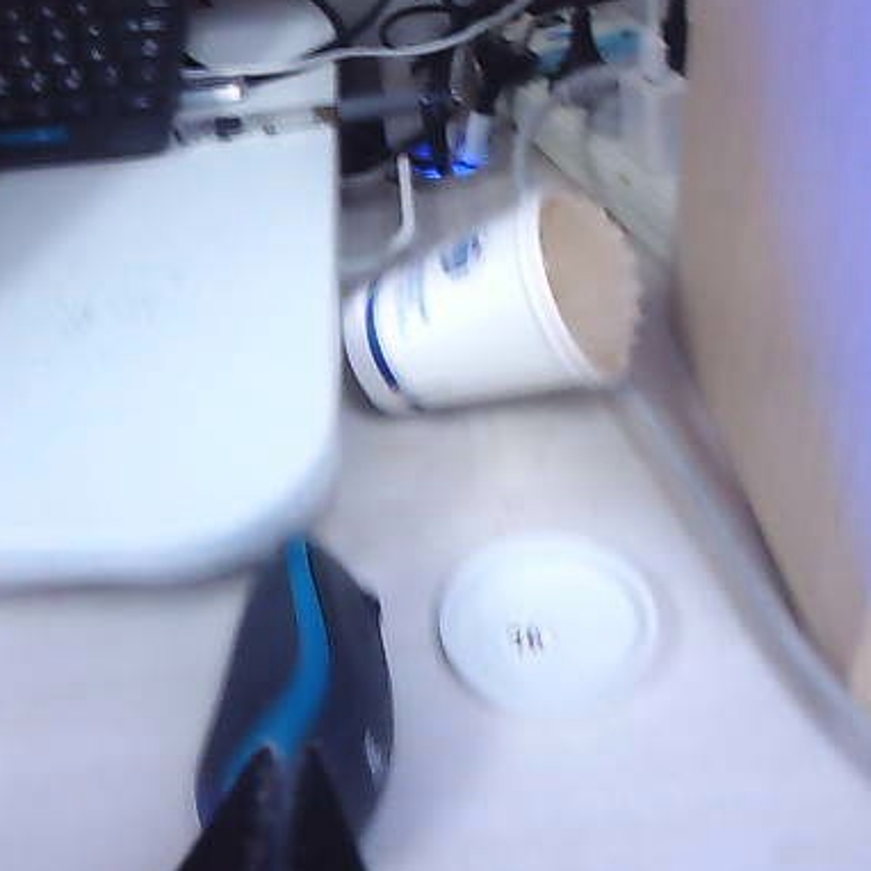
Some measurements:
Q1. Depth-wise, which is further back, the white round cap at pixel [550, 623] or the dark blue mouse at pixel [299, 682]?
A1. That's the white round cap.

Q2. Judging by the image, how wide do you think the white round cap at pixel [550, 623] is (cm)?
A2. 7 centimetres or so.

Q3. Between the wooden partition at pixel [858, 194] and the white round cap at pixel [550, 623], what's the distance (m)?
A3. Looks like 0.16 metres.

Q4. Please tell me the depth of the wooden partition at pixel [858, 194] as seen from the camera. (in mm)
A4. Somewhere near 261 millimetres.

